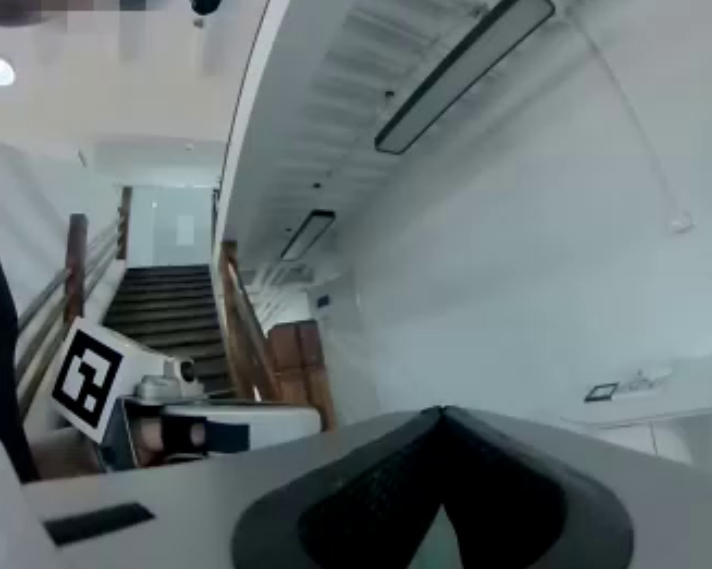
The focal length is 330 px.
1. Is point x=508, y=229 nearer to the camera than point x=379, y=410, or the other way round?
Pretty sure it's point x=508, y=229.
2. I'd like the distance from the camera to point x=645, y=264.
It's roughly 1.07 meters from the lens.
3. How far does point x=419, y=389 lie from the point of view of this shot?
Roughly 2.73 meters from the viewpoint.
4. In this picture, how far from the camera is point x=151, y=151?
I'd say 5.35 meters.
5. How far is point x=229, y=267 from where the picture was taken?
The camera is 3.10 meters from point x=229, y=267.
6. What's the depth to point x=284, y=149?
It's 2.30 meters away.
